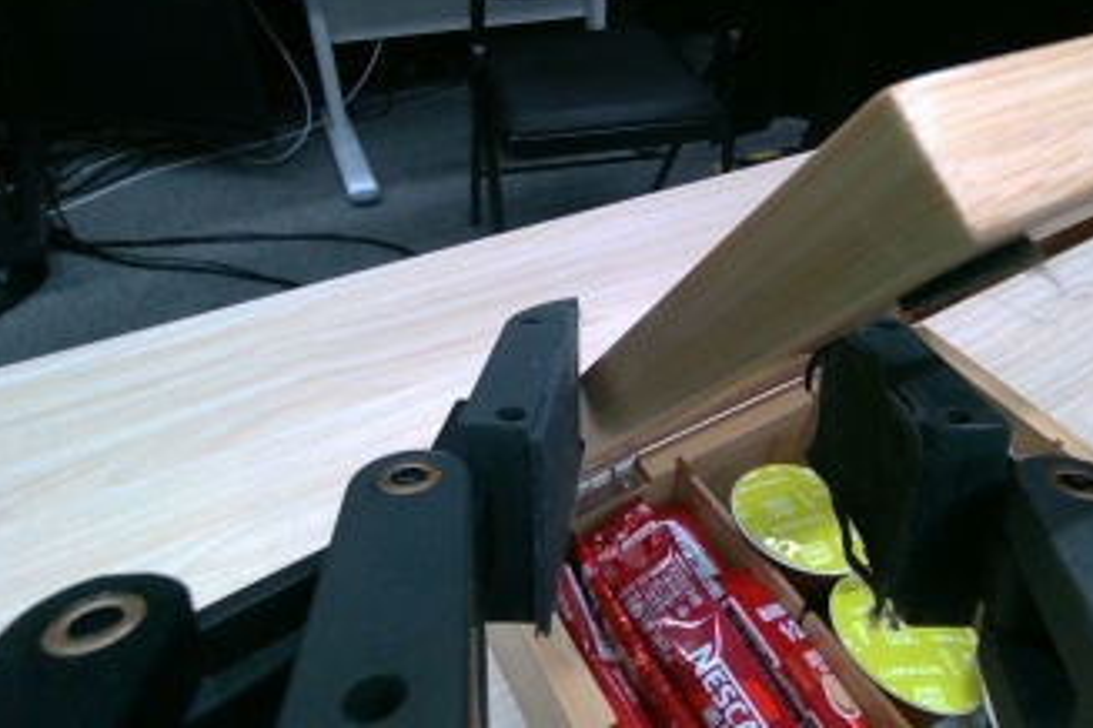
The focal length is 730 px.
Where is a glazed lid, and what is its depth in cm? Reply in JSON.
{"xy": [1014, 168], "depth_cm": 5.3}
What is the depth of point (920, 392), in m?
0.08
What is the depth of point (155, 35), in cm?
151.1
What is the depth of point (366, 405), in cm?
38.4
